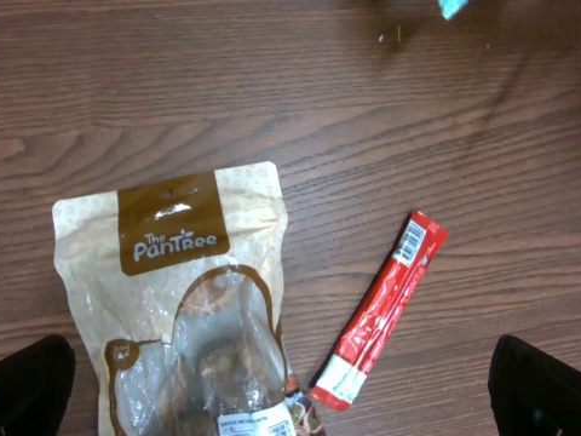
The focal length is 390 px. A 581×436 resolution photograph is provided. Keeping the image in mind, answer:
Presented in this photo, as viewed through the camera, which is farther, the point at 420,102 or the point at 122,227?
the point at 420,102

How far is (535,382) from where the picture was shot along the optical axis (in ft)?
0.258

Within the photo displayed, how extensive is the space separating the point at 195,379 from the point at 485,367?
22.6 cm

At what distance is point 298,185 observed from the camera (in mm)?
298

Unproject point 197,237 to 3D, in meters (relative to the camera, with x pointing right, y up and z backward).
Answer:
(-0.061, -0.013, -0.258)

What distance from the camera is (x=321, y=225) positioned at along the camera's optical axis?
29.9 cm

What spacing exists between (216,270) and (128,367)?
0.282 ft

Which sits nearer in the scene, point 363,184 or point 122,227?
point 122,227

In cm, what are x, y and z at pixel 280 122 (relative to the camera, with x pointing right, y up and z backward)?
(-0.8, 7.2, -29.9)

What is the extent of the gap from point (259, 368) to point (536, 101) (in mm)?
318

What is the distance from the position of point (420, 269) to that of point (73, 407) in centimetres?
26.3

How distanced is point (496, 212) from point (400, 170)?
9.0 centimetres

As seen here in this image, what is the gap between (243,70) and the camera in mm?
297

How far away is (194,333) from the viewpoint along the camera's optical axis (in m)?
0.256

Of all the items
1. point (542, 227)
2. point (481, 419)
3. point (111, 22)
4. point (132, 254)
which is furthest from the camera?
point (542, 227)

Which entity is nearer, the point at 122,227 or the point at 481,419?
the point at 122,227

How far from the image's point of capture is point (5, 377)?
7.0 cm

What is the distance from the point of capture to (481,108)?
332mm

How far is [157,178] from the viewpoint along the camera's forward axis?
279mm

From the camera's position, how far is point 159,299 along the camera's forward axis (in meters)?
0.248

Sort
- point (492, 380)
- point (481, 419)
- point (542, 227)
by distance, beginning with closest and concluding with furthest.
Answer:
point (492, 380)
point (481, 419)
point (542, 227)

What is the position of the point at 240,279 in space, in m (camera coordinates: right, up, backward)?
(-0.034, -0.041, -0.261)

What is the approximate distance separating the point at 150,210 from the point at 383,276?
175mm
